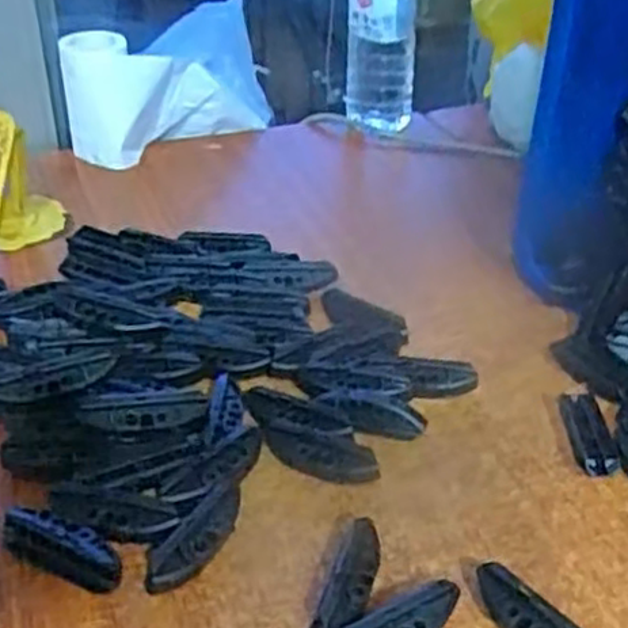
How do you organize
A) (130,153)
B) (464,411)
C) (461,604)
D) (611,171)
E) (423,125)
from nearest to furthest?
(461,604)
(464,411)
(611,171)
(130,153)
(423,125)

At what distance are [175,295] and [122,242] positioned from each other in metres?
0.07

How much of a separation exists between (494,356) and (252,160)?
15.79 inches

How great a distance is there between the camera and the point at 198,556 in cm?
44.3

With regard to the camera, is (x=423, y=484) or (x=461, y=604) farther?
(x=423, y=484)

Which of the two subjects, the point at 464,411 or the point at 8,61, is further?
the point at 8,61

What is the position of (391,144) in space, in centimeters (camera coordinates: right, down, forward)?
(8.5, -18.5, 95.8)

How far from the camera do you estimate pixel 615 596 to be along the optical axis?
1.433 ft

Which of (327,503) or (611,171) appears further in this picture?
(611,171)

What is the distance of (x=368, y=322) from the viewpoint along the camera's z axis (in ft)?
1.97

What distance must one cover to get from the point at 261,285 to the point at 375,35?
0.38 metres

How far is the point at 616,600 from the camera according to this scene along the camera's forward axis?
43.4cm

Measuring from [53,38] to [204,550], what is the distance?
1.870ft

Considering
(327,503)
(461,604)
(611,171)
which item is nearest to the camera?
(461,604)

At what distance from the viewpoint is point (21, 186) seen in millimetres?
774

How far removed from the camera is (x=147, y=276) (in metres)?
0.66

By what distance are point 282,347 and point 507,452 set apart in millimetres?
161

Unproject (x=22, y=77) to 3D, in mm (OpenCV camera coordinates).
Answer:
(-287, -234, 907)

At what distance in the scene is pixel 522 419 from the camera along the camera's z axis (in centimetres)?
55.3

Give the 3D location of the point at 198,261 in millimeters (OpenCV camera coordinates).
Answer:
(-85, -40, 671)

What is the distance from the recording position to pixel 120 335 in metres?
0.57

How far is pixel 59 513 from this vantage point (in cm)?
46.5

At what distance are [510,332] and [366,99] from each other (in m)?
0.40
